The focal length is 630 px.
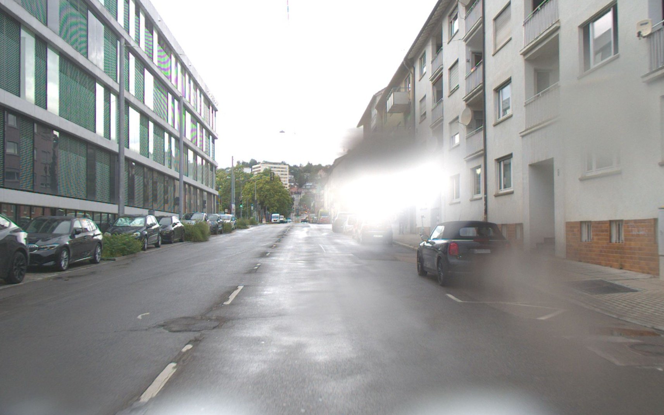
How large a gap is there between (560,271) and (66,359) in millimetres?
12073

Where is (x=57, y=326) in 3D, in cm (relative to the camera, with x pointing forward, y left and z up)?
(867, 383, -158)

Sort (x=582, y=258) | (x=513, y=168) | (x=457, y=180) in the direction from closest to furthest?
(x=582, y=258) < (x=513, y=168) < (x=457, y=180)

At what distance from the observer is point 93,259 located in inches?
779

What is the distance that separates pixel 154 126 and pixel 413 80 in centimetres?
2045

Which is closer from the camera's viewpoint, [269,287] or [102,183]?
[269,287]

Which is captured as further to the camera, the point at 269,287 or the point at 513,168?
the point at 513,168

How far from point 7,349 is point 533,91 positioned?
19.5 m

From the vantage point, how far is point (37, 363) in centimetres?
633

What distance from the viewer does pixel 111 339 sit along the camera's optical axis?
7685mm

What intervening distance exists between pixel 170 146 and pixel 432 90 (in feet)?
86.9

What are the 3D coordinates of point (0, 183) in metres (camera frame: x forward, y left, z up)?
(23.96, 12.79, 0.87)

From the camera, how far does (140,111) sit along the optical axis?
44.8 m

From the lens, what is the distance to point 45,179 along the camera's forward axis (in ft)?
92.5

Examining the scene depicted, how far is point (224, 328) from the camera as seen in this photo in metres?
8.40

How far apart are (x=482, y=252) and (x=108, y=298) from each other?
7.99m

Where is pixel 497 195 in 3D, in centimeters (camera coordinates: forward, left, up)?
(2562, -673, 46)

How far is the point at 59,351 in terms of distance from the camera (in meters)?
6.97

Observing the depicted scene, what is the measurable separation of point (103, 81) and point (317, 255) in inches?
783

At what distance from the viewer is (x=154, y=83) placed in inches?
1939

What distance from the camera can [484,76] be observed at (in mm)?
27096

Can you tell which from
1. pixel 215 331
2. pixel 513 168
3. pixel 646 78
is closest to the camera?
pixel 215 331
